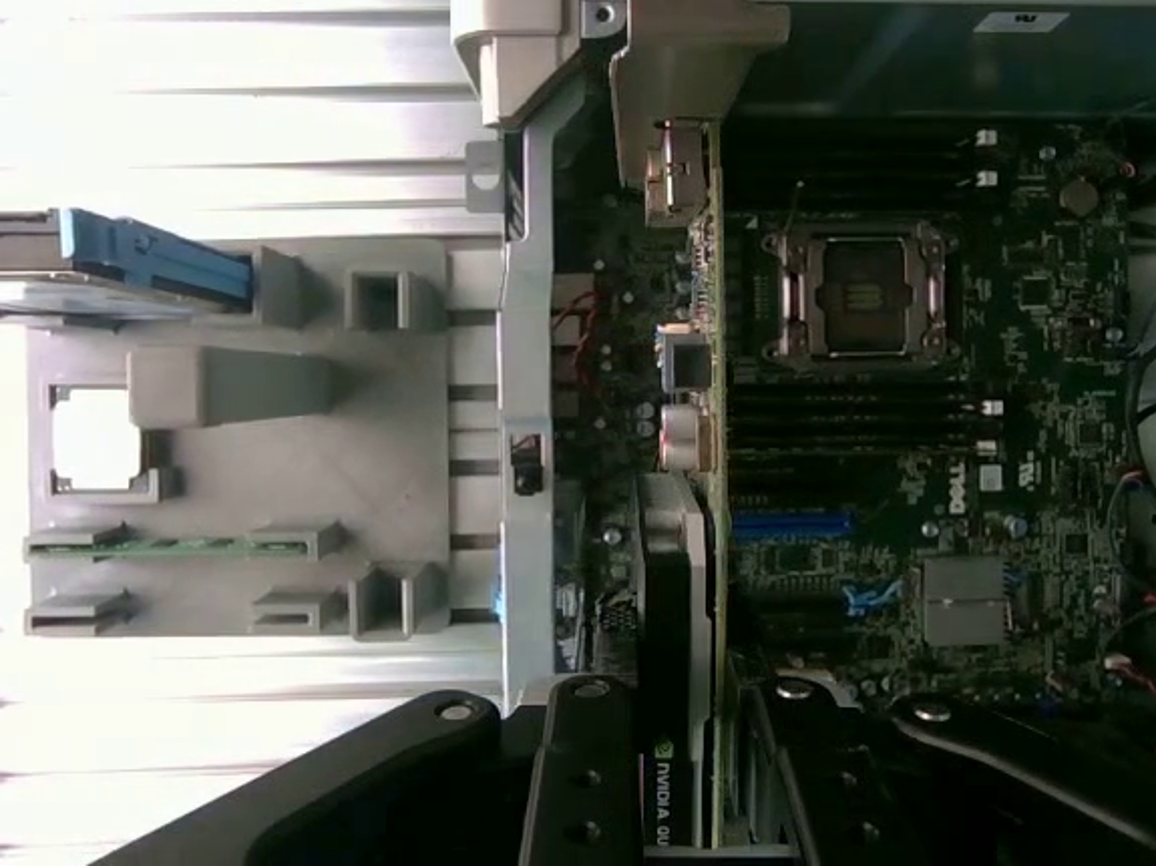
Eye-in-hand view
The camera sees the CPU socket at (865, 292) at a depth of 40.4cm.
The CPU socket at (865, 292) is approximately 8.3cm in width.
